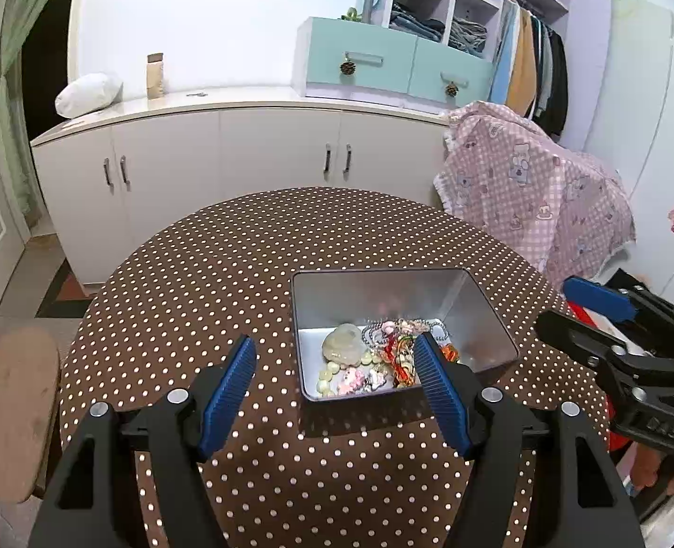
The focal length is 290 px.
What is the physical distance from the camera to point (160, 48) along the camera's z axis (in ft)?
2.584

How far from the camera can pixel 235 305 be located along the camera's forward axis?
0.805 feet

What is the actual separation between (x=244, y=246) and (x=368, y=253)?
139 mm

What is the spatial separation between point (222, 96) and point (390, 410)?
1014mm

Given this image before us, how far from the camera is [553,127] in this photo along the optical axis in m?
0.941

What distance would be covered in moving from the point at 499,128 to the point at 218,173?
91.6 cm

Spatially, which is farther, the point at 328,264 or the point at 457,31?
the point at 457,31

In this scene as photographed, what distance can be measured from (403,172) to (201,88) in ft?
3.097

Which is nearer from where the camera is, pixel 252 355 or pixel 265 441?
pixel 252 355

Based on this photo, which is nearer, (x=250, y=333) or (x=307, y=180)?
(x=250, y=333)

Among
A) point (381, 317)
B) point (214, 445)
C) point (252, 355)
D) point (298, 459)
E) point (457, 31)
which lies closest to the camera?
point (214, 445)

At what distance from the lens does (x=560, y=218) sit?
65.3cm

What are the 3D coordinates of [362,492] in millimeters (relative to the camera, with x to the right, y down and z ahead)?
(16, 137, 145)

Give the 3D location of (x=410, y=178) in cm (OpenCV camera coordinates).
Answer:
(27.0, -34.7, 100.3)

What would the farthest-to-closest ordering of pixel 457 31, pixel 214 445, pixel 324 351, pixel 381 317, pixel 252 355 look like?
pixel 457 31, pixel 381 317, pixel 324 351, pixel 252 355, pixel 214 445

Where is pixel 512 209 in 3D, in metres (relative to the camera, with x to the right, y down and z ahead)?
(0.541, -0.192, 0.765)

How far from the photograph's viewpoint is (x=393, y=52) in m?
0.758

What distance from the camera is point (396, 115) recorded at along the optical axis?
833mm

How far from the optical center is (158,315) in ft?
0.731

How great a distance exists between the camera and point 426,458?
165 mm

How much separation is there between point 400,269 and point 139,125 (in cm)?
88.4

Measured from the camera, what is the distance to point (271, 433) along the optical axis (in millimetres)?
169

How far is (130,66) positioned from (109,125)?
53.4cm
